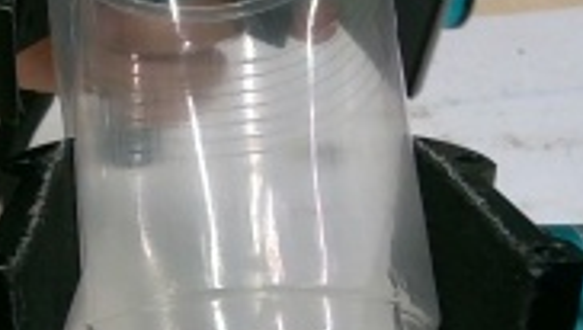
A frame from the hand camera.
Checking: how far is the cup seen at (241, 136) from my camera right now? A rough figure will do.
0.09 meters

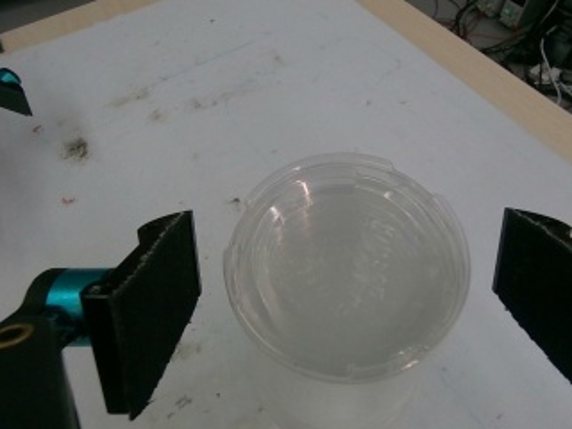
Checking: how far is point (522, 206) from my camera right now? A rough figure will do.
0.28 meters

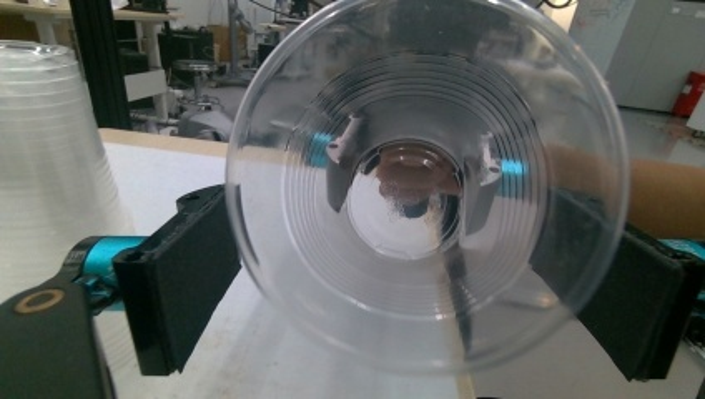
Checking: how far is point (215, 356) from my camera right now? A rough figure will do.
0.24 meters

